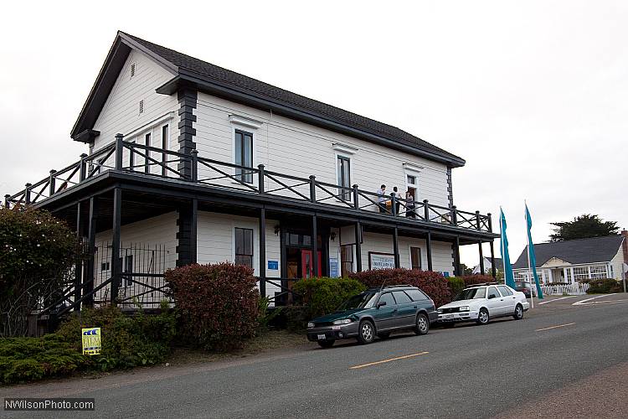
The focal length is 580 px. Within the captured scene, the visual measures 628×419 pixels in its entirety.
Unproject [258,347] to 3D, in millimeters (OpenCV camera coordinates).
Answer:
(-1485, 3674, 15555)

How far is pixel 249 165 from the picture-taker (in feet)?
66.3

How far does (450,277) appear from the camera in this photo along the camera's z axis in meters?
24.1

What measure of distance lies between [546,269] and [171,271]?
2313 inches

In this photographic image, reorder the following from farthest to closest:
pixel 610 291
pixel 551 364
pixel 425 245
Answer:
pixel 610 291, pixel 425 245, pixel 551 364

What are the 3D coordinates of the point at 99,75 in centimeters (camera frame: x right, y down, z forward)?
(-838, -521, 2277)

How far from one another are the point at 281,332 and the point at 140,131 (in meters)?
9.00

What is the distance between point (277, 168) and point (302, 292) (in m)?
5.23

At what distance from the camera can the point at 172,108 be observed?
19.3 m

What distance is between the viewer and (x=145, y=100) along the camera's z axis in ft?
69.4

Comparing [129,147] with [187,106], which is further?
[187,106]

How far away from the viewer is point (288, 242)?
21.4m

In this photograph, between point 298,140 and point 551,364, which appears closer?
point 551,364

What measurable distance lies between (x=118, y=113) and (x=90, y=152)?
307 centimetres

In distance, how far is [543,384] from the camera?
8289mm

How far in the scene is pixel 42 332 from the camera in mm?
14242

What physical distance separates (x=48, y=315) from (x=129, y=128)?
9.52 meters

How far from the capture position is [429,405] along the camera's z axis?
7.31 m

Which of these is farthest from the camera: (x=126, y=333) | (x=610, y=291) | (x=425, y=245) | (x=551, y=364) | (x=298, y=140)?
(x=610, y=291)

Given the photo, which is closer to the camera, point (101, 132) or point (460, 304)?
point (460, 304)

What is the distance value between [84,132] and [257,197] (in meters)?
10.6

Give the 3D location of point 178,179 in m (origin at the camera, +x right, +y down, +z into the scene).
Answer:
(-3.85, -0.85, 16.61)

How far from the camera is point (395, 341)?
50.0ft
